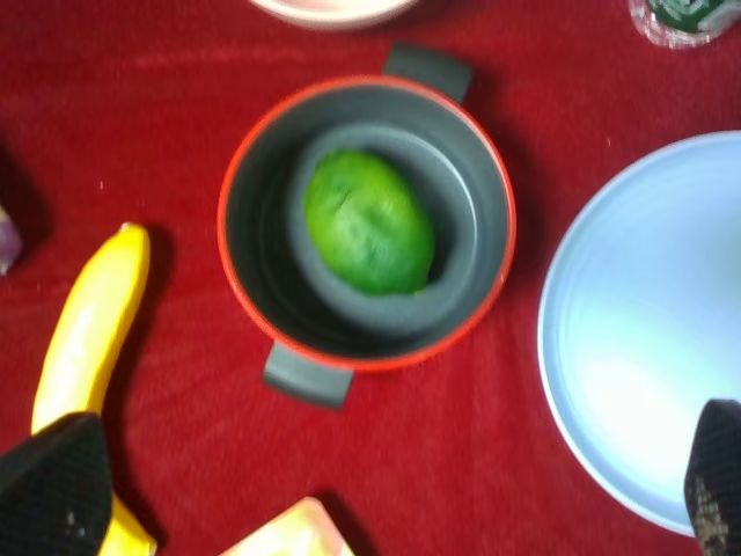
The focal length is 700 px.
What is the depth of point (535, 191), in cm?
41.0
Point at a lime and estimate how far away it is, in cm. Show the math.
Position in the image: (372, 234)
Edges: (326, 155), (407, 293)
Size in the image = sqrt((407 - 326)**2 + (293 - 155)**2) = 160 px
Physical size ~ 8.3 cm
Distance = focal length * physical size / size in the image = 700 * 8.3 / 160 = 36.3 cm
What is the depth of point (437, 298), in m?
0.40
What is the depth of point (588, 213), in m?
0.39
